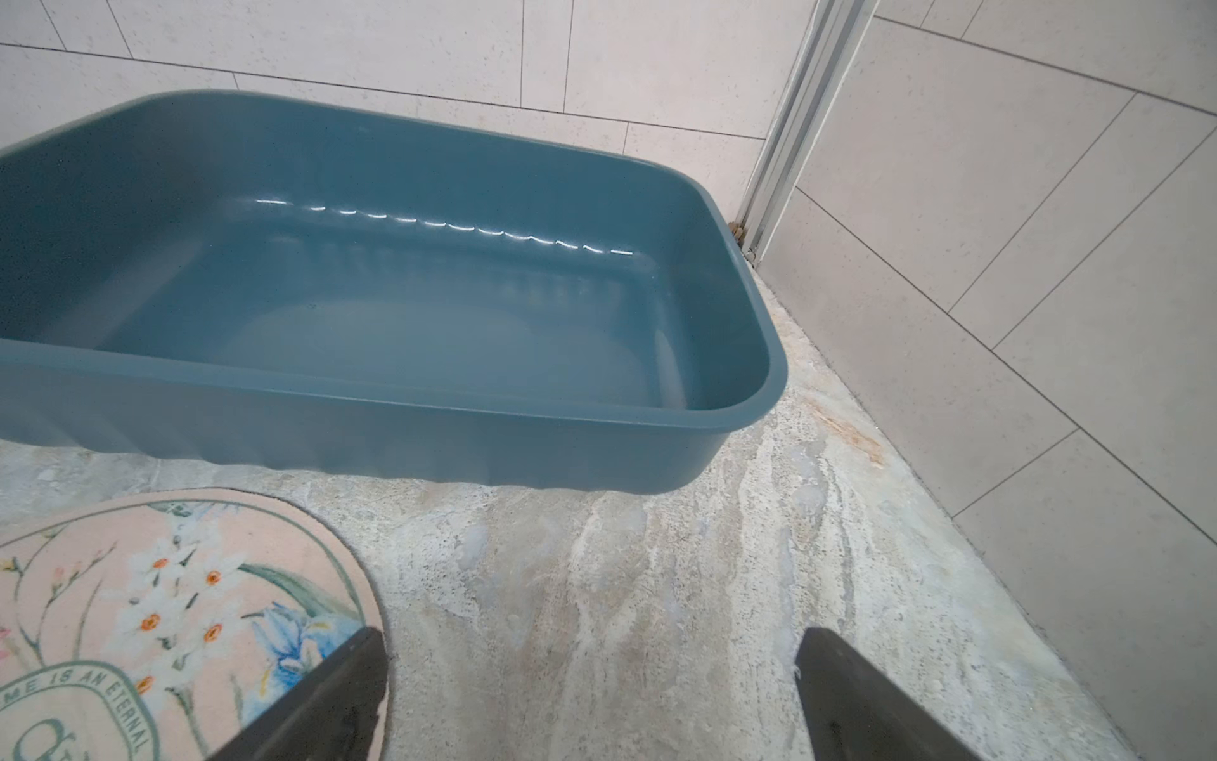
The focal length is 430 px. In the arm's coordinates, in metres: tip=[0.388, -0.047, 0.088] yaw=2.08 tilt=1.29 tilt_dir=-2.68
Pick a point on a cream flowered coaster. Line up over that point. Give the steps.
Cream flowered coaster: at (179, 600)
Where the gripper would land: (565, 727)
Gap right in the picture ≈ -0.142 m
Gap up in the picture ≈ 0.029 m
Picture right, in the arm's axes = (cos(yaw), sin(yaw)) = (cos(2.08), sin(2.08)) = (-0.487, 0.873)
Picture up, in the arm's axes = (-sin(yaw), cos(yaw)) = (-0.873, -0.487)
Move = gap right · picture right + gap up · picture up = -0.142 · (-0.487, 0.873) + 0.029 · (-0.873, -0.487) = (0.044, -0.138) m
Goal = tip + move = (0.388, -0.047) + (0.044, -0.138) = (0.432, -0.185) m
Distance to move = √(0.044² + (-0.138)²) = 0.145 m
Lined up already (within 0.02 m)? 0.145 ≥ 0.02, so no
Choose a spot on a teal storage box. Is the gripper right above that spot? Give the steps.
Teal storage box: at (293, 283)
Where the gripper would land: (565, 727)
Gap right in the picture ≈ -0.186 m
Gap up in the picture ≈ 0.208 m
Picture right, in the arm's axes = (cos(yaw), sin(yaw)) = (cos(2.08), sin(2.08)) = (-0.487, 0.873)
Picture up, in the arm's axes = (-sin(yaw), cos(yaw)) = (-0.873, -0.487)
Move = gap right · picture right + gap up · picture up = -0.186 · (-0.487, 0.873) + 0.208 · (-0.873, -0.487) = (-0.091, -0.264) m
Goal = tip + move = (0.388, -0.047) + (-0.091, -0.264) = (0.297, -0.311) m
Distance to move = √((-0.091)² + (-0.264)²) = 0.279 m
Lined up (within 0.02 m)? 0.279 ≥ 0.02, so no
